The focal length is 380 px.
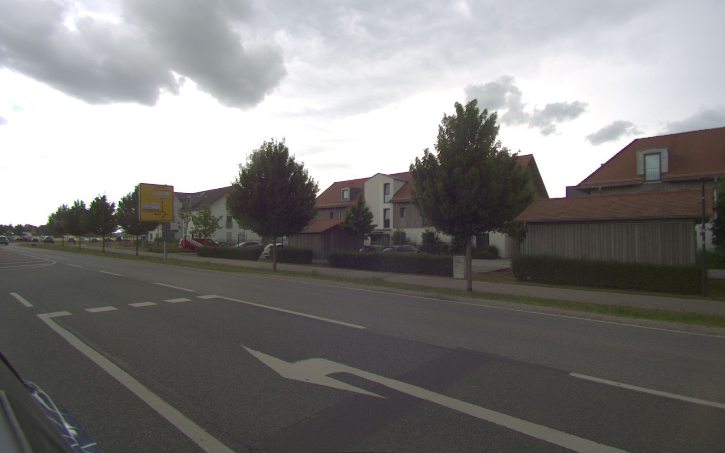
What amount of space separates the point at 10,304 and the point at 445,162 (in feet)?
38.8

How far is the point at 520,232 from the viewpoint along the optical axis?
2065 cm

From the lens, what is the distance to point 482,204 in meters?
12.3

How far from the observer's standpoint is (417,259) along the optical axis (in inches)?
852

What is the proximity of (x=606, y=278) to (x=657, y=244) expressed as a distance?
91.2 inches

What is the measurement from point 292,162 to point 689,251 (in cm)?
1916

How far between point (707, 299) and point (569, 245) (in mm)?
5200

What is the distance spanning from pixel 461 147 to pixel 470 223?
8.38 ft

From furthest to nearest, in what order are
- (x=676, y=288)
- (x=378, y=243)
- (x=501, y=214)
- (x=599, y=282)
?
(x=378, y=243), (x=599, y=282), (x=676, y=288), (x=501, y=214)

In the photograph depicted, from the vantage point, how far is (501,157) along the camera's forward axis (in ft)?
42.8

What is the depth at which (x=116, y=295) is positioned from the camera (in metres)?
9.57

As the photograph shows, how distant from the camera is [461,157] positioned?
40.2ft

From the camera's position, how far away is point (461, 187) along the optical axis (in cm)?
1186

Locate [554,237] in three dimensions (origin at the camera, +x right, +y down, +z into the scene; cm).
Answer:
(933, 56, 1777)

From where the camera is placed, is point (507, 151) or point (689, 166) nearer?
point (507, 151)

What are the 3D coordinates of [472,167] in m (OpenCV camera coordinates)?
(3.87, -1.88, 12.55)

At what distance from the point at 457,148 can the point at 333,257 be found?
1488 cm

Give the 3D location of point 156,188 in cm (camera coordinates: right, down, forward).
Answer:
(-1554, -276, 2919)

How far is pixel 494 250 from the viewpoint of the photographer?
3279 centimetres

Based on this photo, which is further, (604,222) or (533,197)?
(604,222)

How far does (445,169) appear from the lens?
40.6ft

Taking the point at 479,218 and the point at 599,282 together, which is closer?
the point at 479,218

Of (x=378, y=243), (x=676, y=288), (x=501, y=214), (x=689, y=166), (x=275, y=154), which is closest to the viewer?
(x=501, y=214)
